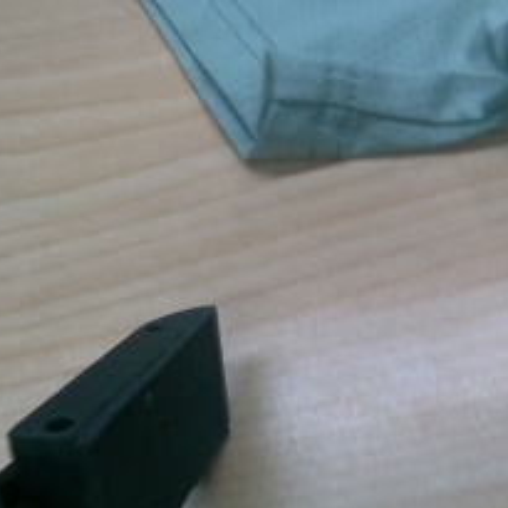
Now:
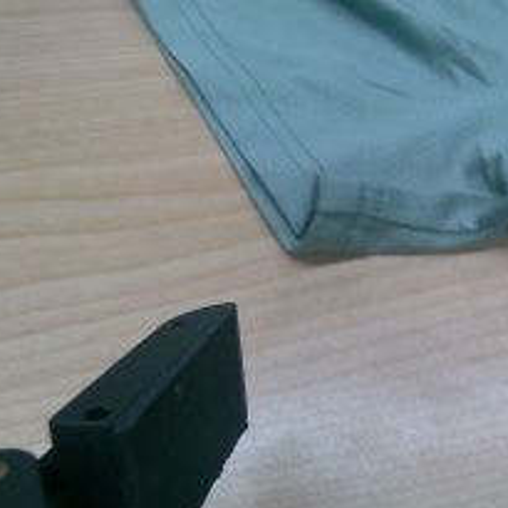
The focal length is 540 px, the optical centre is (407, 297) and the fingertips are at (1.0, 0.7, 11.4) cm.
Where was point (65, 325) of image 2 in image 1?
out of view
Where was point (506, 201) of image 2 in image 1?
out of view
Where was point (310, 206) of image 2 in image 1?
[264, 96]
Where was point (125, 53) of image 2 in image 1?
out of view
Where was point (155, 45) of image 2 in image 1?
out of view
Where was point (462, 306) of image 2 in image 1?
[467, 214]
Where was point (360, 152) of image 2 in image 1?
[333, 35]
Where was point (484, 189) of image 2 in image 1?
[491, 69]
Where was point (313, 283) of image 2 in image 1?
[277, 198]
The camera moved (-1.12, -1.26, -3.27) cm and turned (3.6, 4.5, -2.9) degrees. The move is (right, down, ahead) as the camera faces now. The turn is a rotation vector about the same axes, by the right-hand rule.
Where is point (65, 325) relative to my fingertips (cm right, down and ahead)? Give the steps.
Same point in image 1: out of view, so can't triangulate
Depth by eye ≈ 14.0 cm
Right of the camera = (x − centre x) × depth / focal length = (65 − 407) × 14.0 / 540 = -8.9 cm
Down from the camera = (y − centre y) × depth / focal length = (325 − 297) × 14.0 / 540 = 0.7 cm
Offset = (right, down, depth) − fingertips = (-8.9, 0.7, 14.0) − (1.0, 0.7, 11.4) = (-9.9, 0.0, 2.6) cm
Between the fingers? no
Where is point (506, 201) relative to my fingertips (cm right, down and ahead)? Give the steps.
Same point in image 1: out of view, so can't triangulate
Depth by eye ≈ 16.2 cm
Right of the camera = (x − centre x) × depth / focal length = (506 − 407) × 16.2 / 540 = 3.0 cm
Down from the camera = (y − centre y) × depth / focal length = (201 − 297) × 16.2 / 540 = -2.9 cm
Offset = (right, down, depth) − fingertips = (3.0, -2.9, 16.2) − (1.0, 0.7, 11.4) = (2.0, -3.6, 4.8) cm
Between the fingers? no
